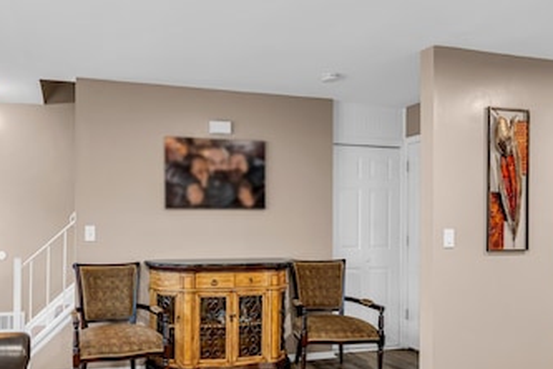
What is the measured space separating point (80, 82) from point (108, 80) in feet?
0.74

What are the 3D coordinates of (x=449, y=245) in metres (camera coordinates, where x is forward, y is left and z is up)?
(3.45, -1.09, -0.41)

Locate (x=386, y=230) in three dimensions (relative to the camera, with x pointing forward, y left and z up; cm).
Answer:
(518, -105, -47)

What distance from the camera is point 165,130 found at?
411 centimetres

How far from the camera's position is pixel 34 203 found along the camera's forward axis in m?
4.57

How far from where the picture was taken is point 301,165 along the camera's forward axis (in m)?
4.63

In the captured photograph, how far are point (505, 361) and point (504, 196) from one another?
1121 mm

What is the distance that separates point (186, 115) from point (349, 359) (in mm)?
2640

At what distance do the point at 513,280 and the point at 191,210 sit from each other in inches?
94.8

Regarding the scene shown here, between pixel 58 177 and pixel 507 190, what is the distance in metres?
3.82

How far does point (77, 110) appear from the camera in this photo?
3.84 m

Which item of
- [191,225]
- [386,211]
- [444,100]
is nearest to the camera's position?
[444,100]

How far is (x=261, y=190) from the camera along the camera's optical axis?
4413mm

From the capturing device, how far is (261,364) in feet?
12.6

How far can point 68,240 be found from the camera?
465 centimetres

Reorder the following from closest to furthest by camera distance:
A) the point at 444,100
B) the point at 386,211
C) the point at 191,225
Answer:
the point at 444,100 → the point at 191,225 → the point at 386,211

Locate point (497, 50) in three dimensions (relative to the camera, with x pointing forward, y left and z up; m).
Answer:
(3.65, -1.42, 0.87)

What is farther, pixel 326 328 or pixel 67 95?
pixel 67 95

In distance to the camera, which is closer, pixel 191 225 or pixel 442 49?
pixel 442 49

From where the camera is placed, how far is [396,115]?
5302 mm

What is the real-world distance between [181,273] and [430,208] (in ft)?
5.81

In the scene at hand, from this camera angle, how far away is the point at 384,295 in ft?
16.9
